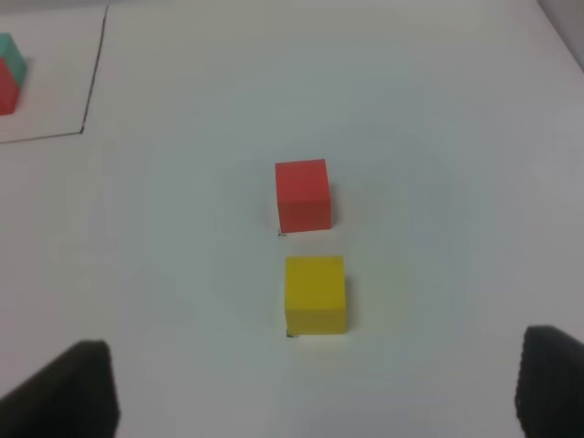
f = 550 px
> the yellow cube at (317, 294), width
a) 0.02 m
b) 0.04 m
b
> the red cube at (301, 193), width
No need to be exact.
0.04 m.
> Checking: how far is the red cube at (301, 193) from my camera right now?
a) 0.41 m
b) 0.89 m
c) 1.93 m
a
